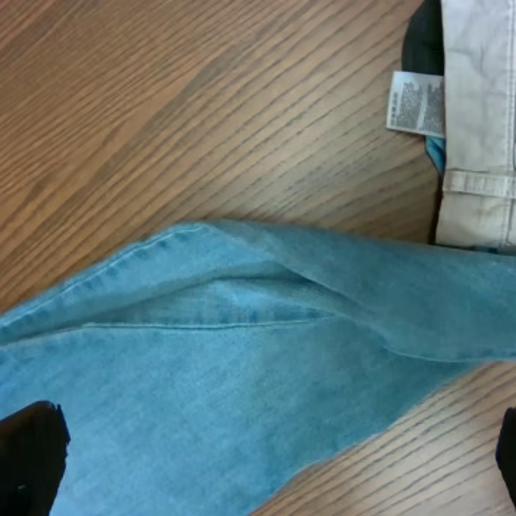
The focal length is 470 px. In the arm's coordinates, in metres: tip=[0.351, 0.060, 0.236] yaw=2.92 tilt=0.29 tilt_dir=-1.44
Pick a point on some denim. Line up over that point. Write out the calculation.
Denim: pixel (239, 347)
Where the gripper would land: (318, 257)
Error right in the image ≈ -0.059 m
Error up in the image ≈ -0.074 m
Image right, in the arm's axes = (cos(yaw), sin(yaw)) = (cos(2.92), sin(2.92)) = (-0.976, 0.220)
Image up, in the arm's axes = (-sin(yaw), cos(yaw)) = (-0.220, -0.976)
Move = error right · image right + error up · image up = -0.059 · (-0.976, 0.220) + (-0.074) · (-0.220, -0.976) = (0.074, 0.059) m
New position = tip + move = (0.351, 0.060) + (0.074, 0.059) = (0.425, 0.119) m
Length of the move = √(0.074² + 0.059²) = 0.095 m
Lined up already (within 0.02 m)? 0.095 ≥ 0.02, so no
